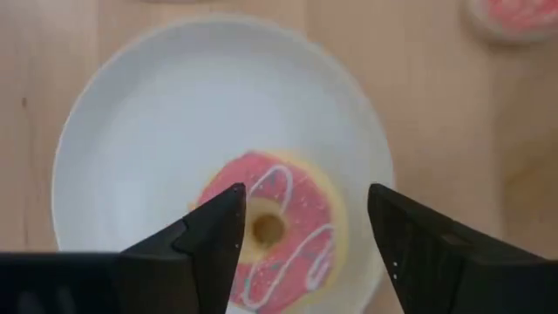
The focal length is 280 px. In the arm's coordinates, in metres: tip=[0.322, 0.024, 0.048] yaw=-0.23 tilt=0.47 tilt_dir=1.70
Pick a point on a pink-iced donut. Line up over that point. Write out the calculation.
Pink-iced donut: pixel (275, 231)
Spot straight below the gripper: (310, 200)
Error right in the picture ≈ -0.019 m
Error up in the picture ≈ -0.017 m
Picture right, in the arm's axes = (cos(yaw), sin(yaw)) = (cos(-0.23), sin(-0.23)) = (0.974, -0.228)
Picture up, in the arm's axes = (-sin(yaw), cos(yaw)) = (0.228, 0.974)
Move = error right * picture right + error up * picture up = -0.019 * (0.974, -0.228) + (-0.017) * (0.228, 0.974) = (-0.022, -0.012) m
New position = tip + move = (0.322, 0.024) + (-0.022, -0.012) = (0.300, 0.012) m
Length of the move = sqrt((-0.022)^2 + (-0.012)^2) = 0.025 m
Lined up before the move (within 0.02 m)? 0.025 >= 0.02, so no
